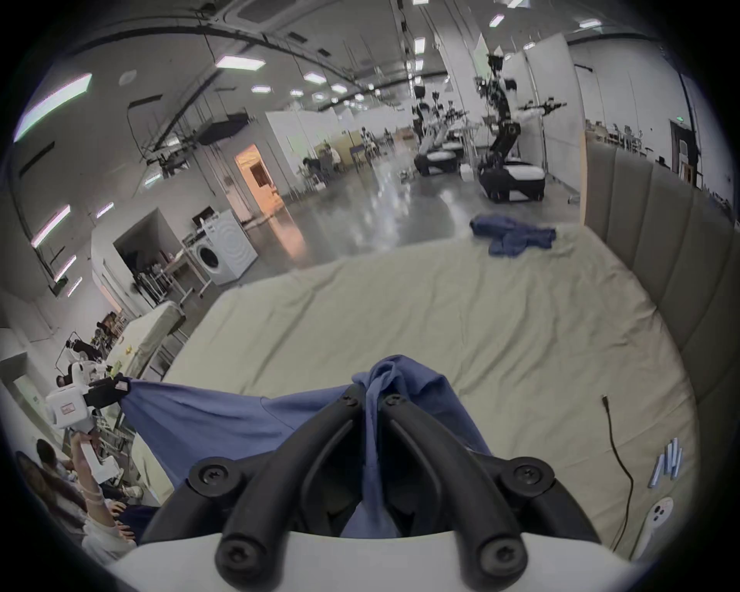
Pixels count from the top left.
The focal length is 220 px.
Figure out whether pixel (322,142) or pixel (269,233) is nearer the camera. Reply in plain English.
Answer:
Between pixel (269,233) and pixel (322,142), the one that comes first in depth is pixel (269,233).
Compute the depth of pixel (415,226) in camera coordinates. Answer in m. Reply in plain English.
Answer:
Pixel (415,226) appears at a camera distance of 2.03 meters.
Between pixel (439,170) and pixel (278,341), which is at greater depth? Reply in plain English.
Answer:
Of the two, pixel (439,170) and pixel (278,341), the farther is pixel (439,170).
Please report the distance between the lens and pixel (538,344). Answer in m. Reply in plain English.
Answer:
The estimated depth of pixel (538,344) from the camera is 0.37 meters.
